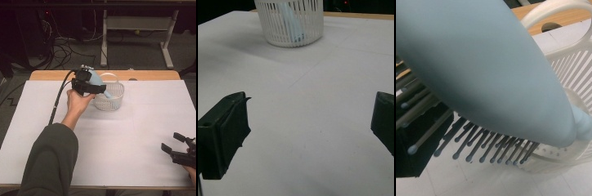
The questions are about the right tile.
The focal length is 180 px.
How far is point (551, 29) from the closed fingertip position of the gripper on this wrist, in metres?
0.26

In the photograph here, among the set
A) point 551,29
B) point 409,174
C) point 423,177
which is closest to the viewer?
point 409,174

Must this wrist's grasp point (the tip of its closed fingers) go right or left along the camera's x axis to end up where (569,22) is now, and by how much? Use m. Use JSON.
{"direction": "right", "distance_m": 0.126}

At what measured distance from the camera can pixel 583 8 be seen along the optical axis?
11.5 cm

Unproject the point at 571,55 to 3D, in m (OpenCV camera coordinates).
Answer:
(0.076, -0.043, 0.166)

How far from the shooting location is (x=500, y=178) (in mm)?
188

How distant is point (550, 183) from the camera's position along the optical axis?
184mm

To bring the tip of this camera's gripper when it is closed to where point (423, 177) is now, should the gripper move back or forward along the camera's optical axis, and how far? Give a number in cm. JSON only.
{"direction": "forward", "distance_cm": 8.4}

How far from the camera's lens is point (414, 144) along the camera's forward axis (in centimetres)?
6.9

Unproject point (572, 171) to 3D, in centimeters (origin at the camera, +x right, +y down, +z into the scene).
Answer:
(9.0, 8.4, 19.0)

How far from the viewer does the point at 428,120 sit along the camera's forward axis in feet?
0.25

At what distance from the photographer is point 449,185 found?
0.18 meters

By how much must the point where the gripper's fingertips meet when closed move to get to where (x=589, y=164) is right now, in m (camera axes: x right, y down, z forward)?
(0.089, 0.084, 0.088)

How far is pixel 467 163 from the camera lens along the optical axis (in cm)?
19.6

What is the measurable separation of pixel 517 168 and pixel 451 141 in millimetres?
80

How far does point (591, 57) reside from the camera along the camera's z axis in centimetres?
17.7

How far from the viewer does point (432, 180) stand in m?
0.19

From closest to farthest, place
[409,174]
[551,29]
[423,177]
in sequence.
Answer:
[409,174] → [423,177] → [551,29]

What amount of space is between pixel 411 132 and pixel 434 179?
14.2 centimetres

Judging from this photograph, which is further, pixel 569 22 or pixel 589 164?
pixel 569 22

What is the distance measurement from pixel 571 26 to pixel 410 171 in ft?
1.11

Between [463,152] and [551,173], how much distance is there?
0.329ft

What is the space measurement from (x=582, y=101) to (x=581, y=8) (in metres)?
0.13

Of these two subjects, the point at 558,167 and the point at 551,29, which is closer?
the point at 558,167

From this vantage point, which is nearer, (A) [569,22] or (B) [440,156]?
(B) [440,156]

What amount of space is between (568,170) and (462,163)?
11.7 cm

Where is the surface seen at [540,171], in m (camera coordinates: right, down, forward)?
(0.052, 0.081, 0.190)
